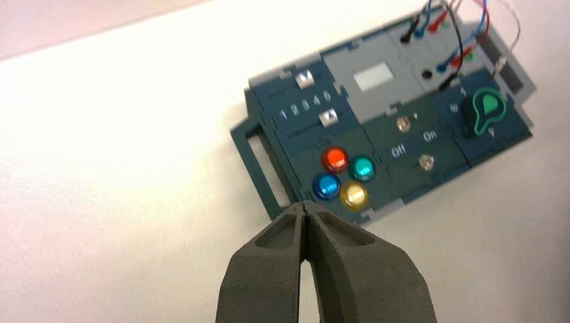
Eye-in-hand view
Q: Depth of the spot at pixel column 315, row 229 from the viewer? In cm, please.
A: 10.7 centimeters from the camera.
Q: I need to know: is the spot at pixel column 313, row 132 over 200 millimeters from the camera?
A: yes
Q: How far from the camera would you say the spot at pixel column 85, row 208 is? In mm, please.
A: The camera is 363 millimeters from the spot at pixel column 85, row 208.
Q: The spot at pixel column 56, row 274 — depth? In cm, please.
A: Looks like 34.6 centimeters.
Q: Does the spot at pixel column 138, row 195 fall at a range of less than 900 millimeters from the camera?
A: yes
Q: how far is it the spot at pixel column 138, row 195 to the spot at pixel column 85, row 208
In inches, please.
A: Just about 2.5 inches.
